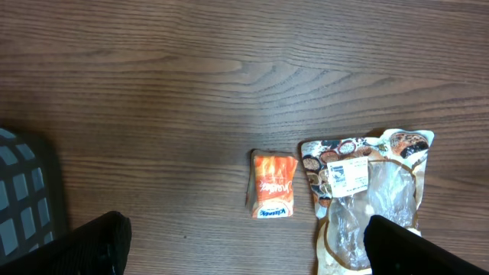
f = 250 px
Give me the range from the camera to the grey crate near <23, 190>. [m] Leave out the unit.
0.226

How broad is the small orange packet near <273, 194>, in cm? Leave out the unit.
5.3

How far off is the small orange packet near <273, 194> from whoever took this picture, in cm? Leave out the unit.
27.8

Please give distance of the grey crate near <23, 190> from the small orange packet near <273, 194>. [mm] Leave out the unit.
243

